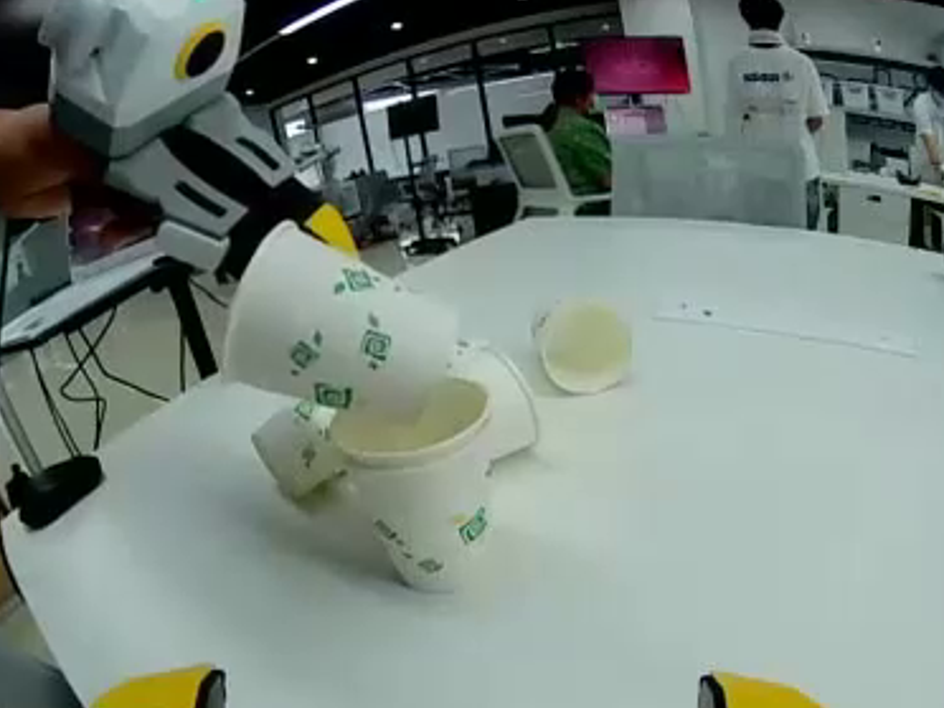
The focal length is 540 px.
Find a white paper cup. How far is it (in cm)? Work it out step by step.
Position in the image: (582, 338)
Opposite edges: (536, 346), (630, 346)
Apparent size = 630 − 536 = 94 px
Physical size ≈ 7.5 cm
Depth = focal length × physical size ÷ apparent size = 540 × 7.5 ÷ 94 = 43.1 cm
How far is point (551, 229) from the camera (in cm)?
107.1
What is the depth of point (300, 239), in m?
0.20
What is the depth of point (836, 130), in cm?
198.8
